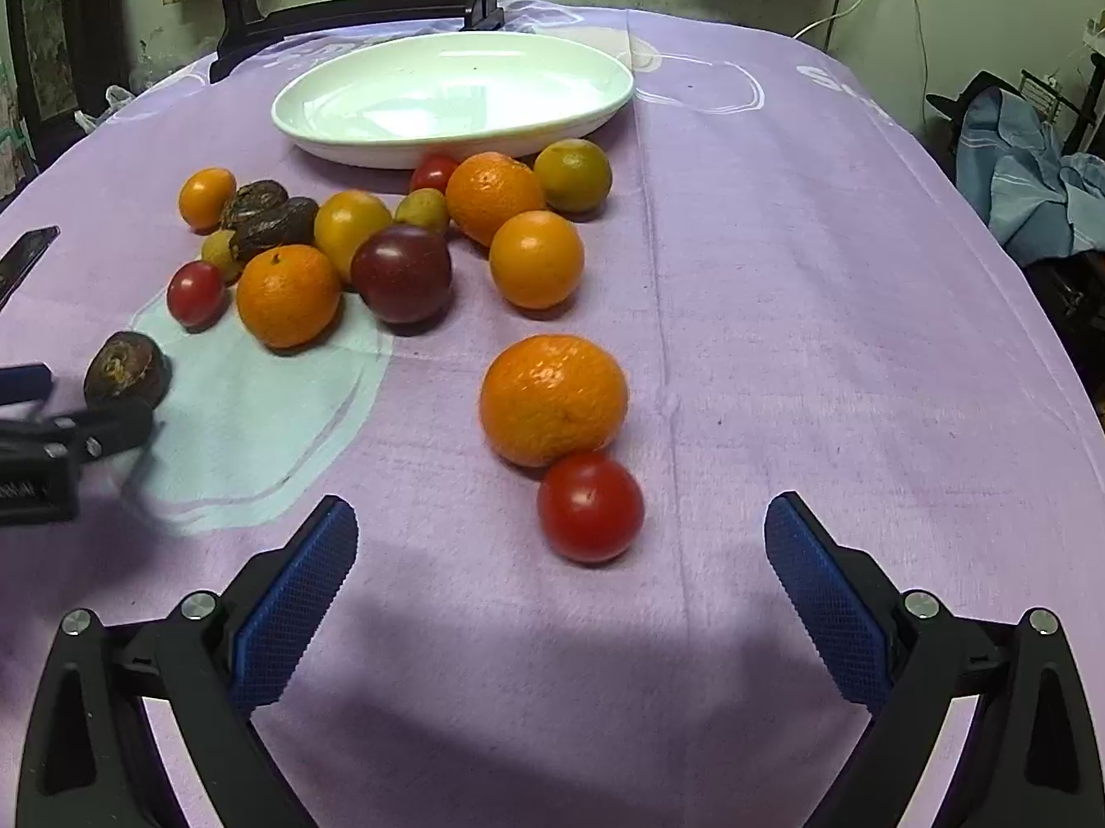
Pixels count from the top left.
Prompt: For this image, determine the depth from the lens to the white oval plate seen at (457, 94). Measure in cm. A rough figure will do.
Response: approx. 35 cm

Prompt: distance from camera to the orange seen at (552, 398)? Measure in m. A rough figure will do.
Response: approx. 0.13 m

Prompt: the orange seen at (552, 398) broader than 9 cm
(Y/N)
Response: N

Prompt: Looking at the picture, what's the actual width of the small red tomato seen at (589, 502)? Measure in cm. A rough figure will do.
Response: approx. 3 cm

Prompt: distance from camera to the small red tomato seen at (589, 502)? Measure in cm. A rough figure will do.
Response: approx. 12 cm

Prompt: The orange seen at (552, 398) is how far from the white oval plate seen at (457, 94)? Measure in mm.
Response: approx. 315 mm

